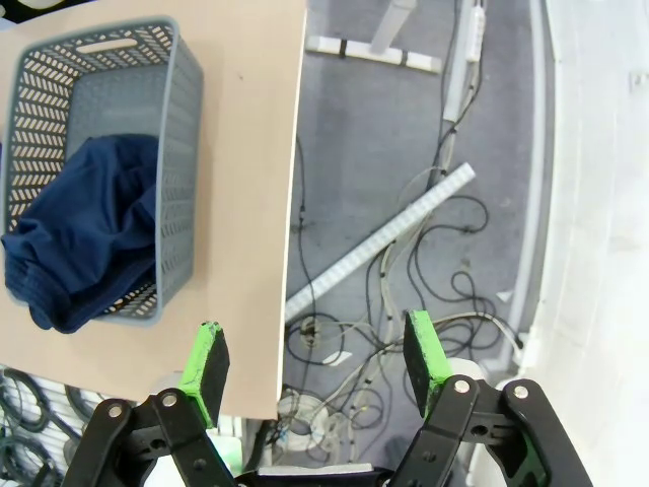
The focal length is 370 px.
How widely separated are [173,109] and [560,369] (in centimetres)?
144.7

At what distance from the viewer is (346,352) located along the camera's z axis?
1.449m

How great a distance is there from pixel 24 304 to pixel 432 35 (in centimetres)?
150.6

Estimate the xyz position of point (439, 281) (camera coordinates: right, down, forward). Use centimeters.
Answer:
(45.1, 11.5, 141.4)

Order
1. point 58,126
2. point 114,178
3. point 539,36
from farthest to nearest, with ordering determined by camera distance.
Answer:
1. point 539,36
2. point 58,126
3. point 114,178

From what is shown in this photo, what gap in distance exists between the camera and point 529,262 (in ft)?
4.554

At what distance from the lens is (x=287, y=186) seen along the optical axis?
0.436 metres

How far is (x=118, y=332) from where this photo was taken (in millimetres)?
460

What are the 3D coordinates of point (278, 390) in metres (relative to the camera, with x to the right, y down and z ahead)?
(-0.064, 0.189, 0.484)

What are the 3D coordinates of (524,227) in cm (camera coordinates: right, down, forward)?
(82.5, -10.1, 138.3)

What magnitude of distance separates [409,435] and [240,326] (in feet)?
4.547

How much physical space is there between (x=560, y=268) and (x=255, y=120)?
1301 mm

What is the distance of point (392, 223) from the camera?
134.2 centimetres

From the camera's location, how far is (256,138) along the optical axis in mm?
426

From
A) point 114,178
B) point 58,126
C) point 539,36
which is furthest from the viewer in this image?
point 539,36

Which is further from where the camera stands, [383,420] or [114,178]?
[383,420]

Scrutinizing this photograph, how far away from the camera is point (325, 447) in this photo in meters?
1.516

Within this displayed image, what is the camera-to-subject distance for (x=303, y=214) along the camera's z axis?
4.437 ft

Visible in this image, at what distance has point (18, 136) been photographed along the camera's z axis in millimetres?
312

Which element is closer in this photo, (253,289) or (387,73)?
(253,289)

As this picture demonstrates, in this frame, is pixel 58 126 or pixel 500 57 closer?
pixel 58 126

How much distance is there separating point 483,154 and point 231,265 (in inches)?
47.88

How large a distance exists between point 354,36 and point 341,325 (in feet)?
3.654
